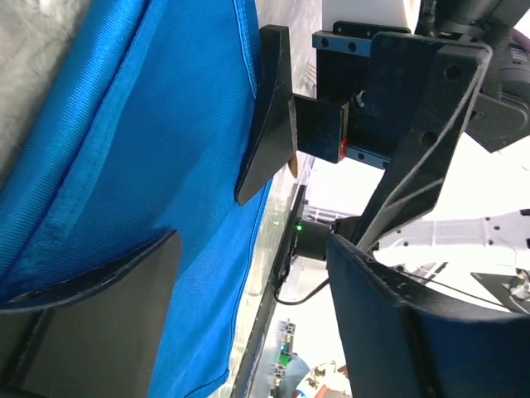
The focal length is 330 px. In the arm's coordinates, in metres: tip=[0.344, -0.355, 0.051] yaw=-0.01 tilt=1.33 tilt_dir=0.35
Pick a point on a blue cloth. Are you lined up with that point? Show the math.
Blue cloth: pixel (131, 157)
Where the gripper would land if lowered vertically: (176, 226)
Error right in the image ≈ -0.024 m
Error up in the image ≈ 0.046 m
Image right, in the arm's axes = (cos(yaw), sin(yaw)) = (cos(-0.01), sin(-0.01)) = (1.000, -0.010)
Image up, in the arm's axes = (-sin(yaw), cos(yaw)) = (0.010, 1.000)
Move = error right · image right + error up · image up = -0.024 · (1.000, -0.010) + 0.046 · (0.010, 1.000) = (-0.024, 0.046) m
Goal = tip + move = (0.344, -0.355) + (-0.024, 0.046) = (0.320, -0.309) m
Length of the move = √((-0.024)² + 0.046²) = 0.052 m
Lined up (within 0.02 m)? 0.052 ≥ 0.02, so no
